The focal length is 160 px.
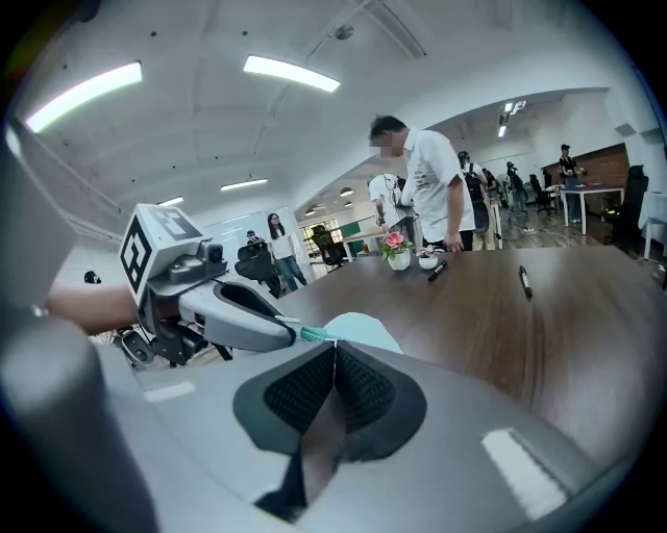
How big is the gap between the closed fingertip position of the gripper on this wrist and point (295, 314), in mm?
425

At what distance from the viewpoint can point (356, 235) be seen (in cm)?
274.2

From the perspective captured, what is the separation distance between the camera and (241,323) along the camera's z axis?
10.4 cm

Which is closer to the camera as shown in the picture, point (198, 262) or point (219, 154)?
point (198, 262)

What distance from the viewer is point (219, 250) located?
14.4 cm

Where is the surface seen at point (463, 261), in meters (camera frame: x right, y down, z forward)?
(0.425, -0.008, 0.446)

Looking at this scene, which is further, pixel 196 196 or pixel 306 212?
pixel 306 212

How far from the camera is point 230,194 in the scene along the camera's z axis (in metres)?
3.911

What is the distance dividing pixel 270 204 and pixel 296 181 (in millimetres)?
1102

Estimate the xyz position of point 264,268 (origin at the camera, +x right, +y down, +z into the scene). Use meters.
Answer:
(-0.951, 0.049, 1.957)

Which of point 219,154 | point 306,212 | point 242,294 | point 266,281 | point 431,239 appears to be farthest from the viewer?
point 306,212

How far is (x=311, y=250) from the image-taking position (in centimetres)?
561.0

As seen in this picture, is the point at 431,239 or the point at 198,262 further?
the point at 431,239

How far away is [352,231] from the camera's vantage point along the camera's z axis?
3537mm

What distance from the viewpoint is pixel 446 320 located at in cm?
25.6

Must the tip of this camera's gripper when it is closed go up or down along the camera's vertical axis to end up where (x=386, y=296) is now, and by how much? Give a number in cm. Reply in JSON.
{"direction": "down", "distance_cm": 3.7}

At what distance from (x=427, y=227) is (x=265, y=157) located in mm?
4632

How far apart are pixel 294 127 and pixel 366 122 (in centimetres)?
172.2

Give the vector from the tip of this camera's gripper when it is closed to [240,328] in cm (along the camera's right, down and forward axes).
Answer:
(-6.5, -0.5, -0.4)

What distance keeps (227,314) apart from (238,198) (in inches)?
206.38

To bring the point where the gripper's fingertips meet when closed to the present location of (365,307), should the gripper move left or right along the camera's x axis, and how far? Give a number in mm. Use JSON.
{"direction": "right", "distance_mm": 84}

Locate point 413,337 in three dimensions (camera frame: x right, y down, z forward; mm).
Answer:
(137, 132, 251)

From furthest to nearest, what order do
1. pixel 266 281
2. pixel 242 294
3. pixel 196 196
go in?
pixel 196 196
pixel 266 281
pixel 242 294

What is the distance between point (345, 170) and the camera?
122.80 inches

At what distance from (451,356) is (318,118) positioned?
4440 mm

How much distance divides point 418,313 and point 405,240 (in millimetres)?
308

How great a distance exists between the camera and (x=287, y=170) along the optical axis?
4497 millimetres
